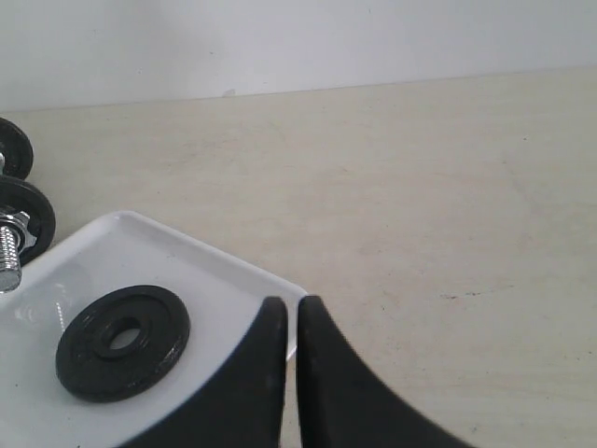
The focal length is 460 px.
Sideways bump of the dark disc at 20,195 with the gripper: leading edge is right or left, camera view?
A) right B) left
B
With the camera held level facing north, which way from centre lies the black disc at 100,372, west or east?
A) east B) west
B
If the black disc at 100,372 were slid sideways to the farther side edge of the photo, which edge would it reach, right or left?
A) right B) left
A
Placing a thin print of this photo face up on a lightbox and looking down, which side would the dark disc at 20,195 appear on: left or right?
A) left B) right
A
